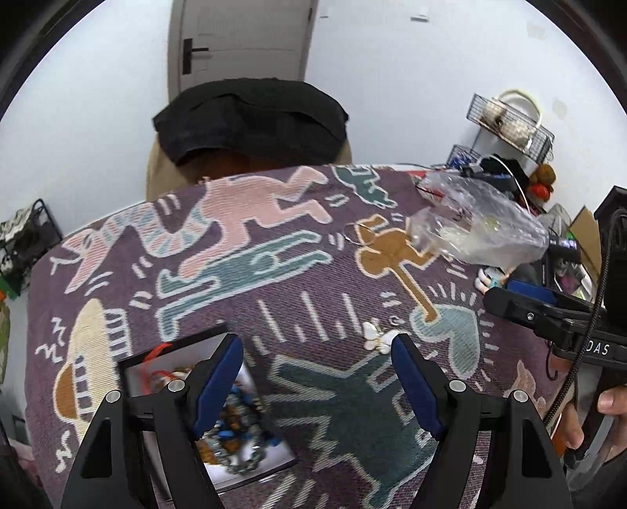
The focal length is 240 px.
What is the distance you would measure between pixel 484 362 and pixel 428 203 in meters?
0.342

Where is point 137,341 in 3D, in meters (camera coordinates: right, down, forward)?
(-0.188, 0.073, 0.196)

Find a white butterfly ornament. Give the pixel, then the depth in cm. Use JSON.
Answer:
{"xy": [378, 339], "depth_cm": 24.3}

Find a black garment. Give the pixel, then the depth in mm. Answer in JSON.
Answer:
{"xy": [251, 117], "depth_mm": 460}

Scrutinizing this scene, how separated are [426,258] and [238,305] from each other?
0.273 meters

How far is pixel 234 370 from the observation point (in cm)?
10.0

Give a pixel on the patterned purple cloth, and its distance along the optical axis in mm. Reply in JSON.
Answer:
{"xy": [243, 298], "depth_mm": 254}

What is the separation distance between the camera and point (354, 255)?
321mm

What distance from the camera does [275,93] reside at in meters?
0.464

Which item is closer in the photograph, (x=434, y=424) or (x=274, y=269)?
(x=434, y=424)

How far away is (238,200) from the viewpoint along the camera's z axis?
1.111 ft

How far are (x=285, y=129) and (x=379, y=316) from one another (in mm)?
460

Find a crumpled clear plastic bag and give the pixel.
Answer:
(482, 222)

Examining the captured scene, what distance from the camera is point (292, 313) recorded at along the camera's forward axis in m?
0.252

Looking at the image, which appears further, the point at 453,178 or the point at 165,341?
the point at 453,178

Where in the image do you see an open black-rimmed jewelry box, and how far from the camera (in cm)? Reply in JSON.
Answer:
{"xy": [267, 464], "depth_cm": 14.9}

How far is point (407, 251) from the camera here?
1.122 ft

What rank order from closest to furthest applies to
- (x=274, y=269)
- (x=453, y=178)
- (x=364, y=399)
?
(x=364, y=399), (x=274, y=269), (x=453, y=178)

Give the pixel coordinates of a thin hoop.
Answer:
[355,232]

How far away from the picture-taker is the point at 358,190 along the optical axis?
425 millimetres

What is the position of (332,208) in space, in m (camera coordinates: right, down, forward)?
(0.028, -0.103, 0.382)

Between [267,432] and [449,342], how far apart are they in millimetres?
226

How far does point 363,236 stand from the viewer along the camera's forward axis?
13.67 inches
